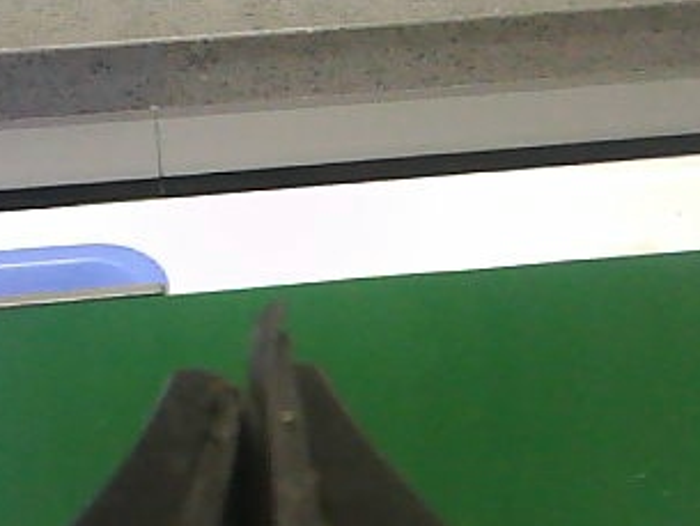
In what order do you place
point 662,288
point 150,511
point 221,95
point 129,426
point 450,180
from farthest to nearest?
point 450,180
point 221,95
point 662,288
point 129,426
point 150,511

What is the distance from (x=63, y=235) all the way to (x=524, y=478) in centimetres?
29.9

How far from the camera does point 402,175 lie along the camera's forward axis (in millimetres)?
615

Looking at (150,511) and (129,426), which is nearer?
(150,511)

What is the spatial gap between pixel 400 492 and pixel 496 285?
1.132 ft

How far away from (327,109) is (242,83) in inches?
1.87

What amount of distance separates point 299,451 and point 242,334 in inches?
12.35

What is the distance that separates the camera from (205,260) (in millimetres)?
552

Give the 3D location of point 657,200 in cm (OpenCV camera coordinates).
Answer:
(15.6, -3.2, 59.8)

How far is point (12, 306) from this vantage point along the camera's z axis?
412mm

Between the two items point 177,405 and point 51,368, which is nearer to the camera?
point 177,405

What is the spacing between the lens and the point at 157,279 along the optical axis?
480mm

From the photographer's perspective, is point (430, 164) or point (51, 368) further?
point (430, 164)

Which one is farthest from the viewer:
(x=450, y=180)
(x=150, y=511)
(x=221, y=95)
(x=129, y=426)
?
(x=450, y=180)

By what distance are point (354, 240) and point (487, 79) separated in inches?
4.21

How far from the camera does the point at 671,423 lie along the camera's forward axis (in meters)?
0.376

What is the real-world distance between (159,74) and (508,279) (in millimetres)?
215

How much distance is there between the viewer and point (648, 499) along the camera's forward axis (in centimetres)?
35.2

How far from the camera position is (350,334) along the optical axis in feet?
1.334

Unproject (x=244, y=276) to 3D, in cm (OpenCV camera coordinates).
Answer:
(-5.1, 0.7, 54.1)

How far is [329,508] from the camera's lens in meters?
0.085

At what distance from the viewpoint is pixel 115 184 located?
591 millimetres

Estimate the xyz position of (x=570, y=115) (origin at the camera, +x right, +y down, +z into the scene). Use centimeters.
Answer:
(11.5, -7.8, 60.6)
